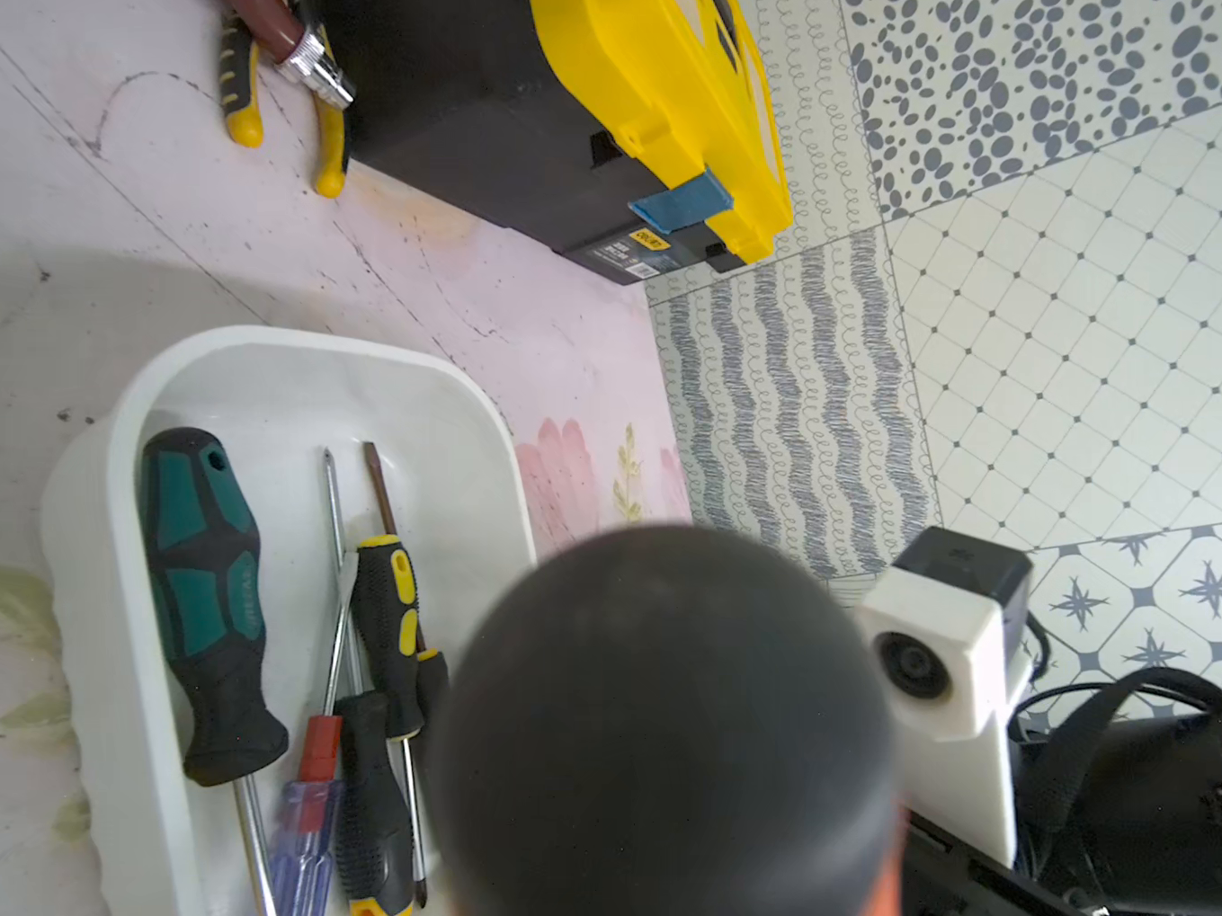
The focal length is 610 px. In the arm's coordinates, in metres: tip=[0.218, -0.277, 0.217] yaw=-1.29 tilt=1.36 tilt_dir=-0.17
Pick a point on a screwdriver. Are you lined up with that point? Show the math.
Screwdriver: at (200, 527)
Going straight down, the gripper lands at: (160, 860)
Offset right in the picture ≈ -0.014 m, ignoring height (the point only appears right of the landing spot because of the viewpoint)
Offset up in the picture ≈ 0.087 m
Picture right, in the arm's axes = (cos(yaw), sin(yaw)) = (cos(-1.29), sin(-1.29)) = (0.277, -0.961)
Picture up, in the arm's axes = (-sin(yaw), cos(yaw)) = (0.961, 0.277)
Move = offset right × picture right + offset up × picture up = -0.014 × (0.277, -0.961) + 0.087 × (0.961, 0.277) = (0.080, 0.038) m
New position = tip + move = (0.218, -0.277) + (0.080, 0.038) = (0.298, -0.239) m
Length of the move = √(0.080² + 0.038²) = 0.089 m
Lined up (within 0.02 m)? 0.089 ≥ 0.02, so no
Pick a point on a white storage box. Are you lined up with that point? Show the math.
White storage box: at (289, 392)
Going straight down, the gripper lands at: (160, 860)
Offset right in the picture ≈ -0.004 m
Offset up in the picture ≈ 0.153 m
Picture right, in the arm's axes = (cos(yaw), sin(yaw)) = (cos(-1.29), sin(-1.29)) = (0.277, -0.961)
Picture up, in the arm's axes = (-sin(yaw), cos(yaw)) = (0.961, 0.277)
Move = offset right × picture right + offset up × picture up = -0.004 × (0.277, -0.961) + 0.153 × (0.961, 0.277) = (0.146, 0.046) m
New position = tip + move = (0.218, -0.277) + (0.146, 0.046) = (0.364, -0.231) m
Length of the move = √(0.146² + 0.046²) = 0.153 m
Lined up (within 0.02 m)? 0.153 ≥ 0.02, so no
